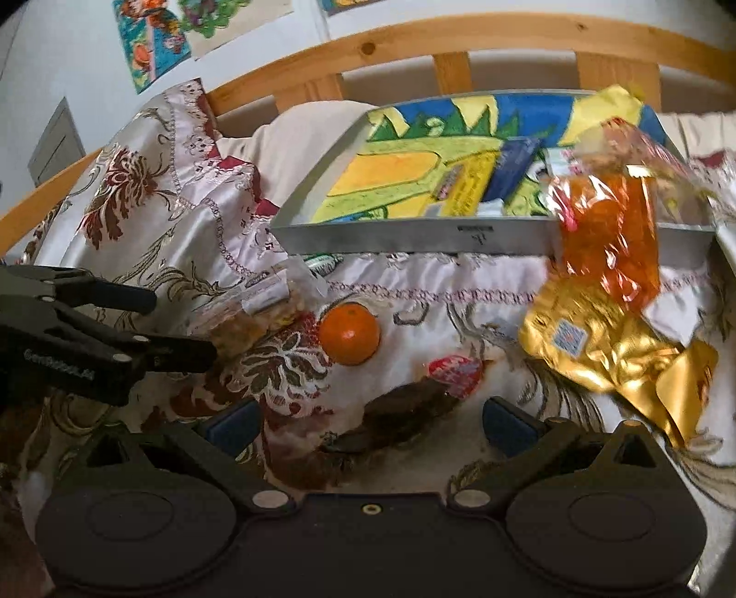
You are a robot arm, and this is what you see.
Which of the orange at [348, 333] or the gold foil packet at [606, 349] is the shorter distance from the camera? The gold foil packet.
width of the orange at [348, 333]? Around 3.5 cm.
